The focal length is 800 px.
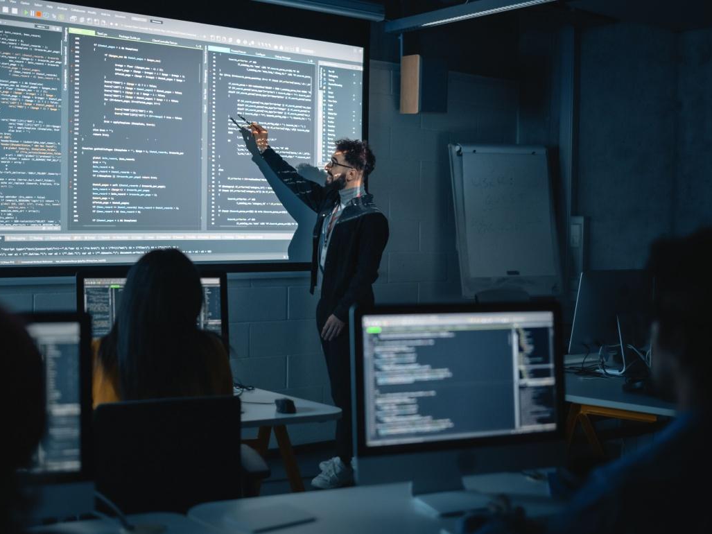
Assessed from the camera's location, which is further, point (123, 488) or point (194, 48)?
point (194, 48)

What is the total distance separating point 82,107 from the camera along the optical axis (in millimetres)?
3611

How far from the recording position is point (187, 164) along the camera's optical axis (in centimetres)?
396

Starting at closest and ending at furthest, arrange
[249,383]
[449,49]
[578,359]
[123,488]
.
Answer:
[123,488]
[578,359]
[249,383]
[449,49]

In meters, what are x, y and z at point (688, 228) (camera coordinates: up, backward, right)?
(0.24, -4.94, 2.07)

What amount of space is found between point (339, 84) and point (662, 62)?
2.10 meters

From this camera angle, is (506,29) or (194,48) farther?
(506,29)

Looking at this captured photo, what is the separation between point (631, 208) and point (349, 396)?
2.38 m

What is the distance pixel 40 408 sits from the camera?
0.88 m

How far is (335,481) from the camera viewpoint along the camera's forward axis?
3.82 metres

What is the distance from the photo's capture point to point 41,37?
3.47 metres

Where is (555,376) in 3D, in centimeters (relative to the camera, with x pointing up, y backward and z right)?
(-24, -173, 43)

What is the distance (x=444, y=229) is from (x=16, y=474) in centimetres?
436

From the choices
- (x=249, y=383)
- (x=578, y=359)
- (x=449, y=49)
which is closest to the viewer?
(x=578, y=359)

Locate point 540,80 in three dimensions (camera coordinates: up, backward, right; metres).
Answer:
(1.27, -5.43, 1.26)

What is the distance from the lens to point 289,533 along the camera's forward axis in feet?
4.86

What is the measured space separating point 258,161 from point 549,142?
7.18 feet

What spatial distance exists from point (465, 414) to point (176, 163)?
265 cm

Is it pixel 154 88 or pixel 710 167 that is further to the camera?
pixel 710 167

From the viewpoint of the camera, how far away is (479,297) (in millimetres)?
5022

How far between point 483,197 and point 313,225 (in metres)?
1.18

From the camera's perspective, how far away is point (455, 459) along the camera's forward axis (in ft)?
5.41

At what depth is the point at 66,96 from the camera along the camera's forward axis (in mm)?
3560
